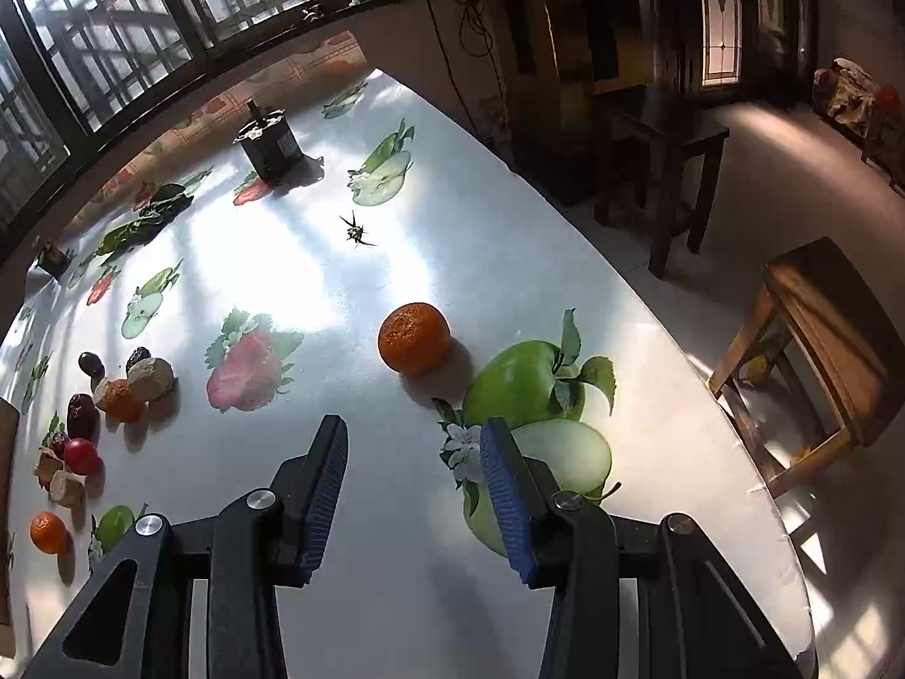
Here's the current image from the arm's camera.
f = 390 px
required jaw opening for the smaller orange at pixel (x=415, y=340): 3 cm
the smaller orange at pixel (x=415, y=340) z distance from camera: 17 cm
